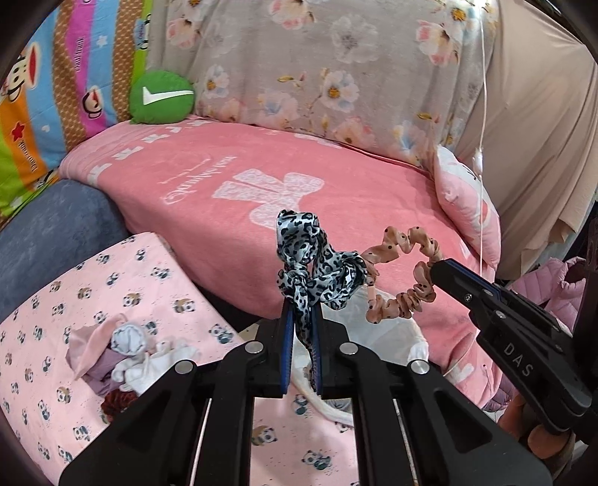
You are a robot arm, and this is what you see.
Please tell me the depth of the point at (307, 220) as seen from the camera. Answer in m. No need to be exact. 0.11
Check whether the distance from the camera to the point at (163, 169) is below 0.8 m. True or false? true
